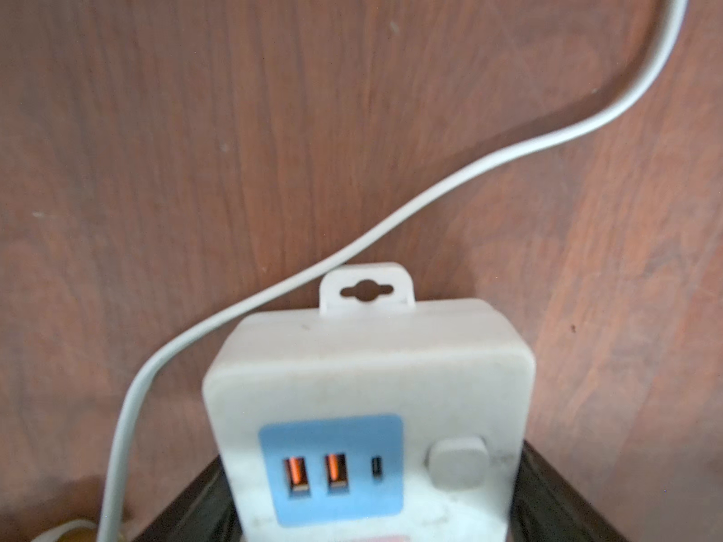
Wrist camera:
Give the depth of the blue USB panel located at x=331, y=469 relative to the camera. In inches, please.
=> 3.0 in
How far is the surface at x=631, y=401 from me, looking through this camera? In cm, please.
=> 11.1 cm
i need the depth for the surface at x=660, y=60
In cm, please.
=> 6.8 cm
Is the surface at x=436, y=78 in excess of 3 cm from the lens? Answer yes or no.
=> yes
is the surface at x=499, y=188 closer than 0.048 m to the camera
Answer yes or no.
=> no
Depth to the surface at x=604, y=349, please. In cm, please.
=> 10.1 cm
